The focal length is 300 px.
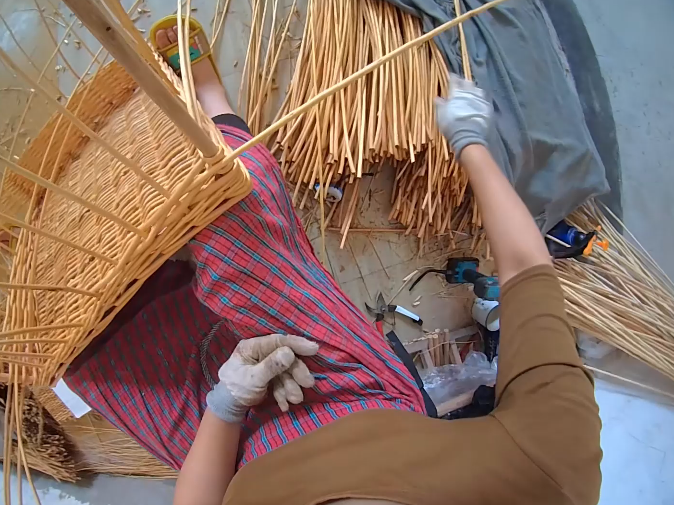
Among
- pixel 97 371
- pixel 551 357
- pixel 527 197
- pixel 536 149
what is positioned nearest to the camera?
pixel 551 357

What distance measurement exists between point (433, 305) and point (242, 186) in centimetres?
70.8

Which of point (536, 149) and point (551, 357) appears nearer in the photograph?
point (551, 357)

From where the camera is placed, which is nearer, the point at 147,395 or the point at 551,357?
the point at 551,357

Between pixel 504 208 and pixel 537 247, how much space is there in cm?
7.3

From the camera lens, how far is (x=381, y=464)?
20.0 centimetres

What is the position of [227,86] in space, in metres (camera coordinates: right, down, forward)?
(-0.252, -0.397, 0.588)

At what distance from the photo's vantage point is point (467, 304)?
86.4 cm

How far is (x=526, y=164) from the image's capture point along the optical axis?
0.61 metres

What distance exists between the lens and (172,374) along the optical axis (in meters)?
0.43

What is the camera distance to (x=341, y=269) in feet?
2.51

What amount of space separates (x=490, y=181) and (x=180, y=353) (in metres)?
0.59

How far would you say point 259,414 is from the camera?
0.40 m

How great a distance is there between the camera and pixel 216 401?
32.0 centimetres

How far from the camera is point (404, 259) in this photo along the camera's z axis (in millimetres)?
790

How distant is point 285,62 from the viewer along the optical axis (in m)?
0.60

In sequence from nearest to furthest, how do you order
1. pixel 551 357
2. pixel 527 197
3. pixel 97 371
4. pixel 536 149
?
1. pixel 551 357
2. pixel 97 371
3. pixel 536 149
4. pixel 527 197

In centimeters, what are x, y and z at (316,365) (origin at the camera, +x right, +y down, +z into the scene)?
(-2.5, 14.5, 35.9)

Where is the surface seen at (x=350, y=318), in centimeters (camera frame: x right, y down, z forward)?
(1.9, 9.1, 40.2)

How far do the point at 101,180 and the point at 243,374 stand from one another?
43.7 cm

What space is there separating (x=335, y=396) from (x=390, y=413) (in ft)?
0.43

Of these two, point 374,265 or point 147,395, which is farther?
point 374,265

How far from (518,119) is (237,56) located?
68.7 cm
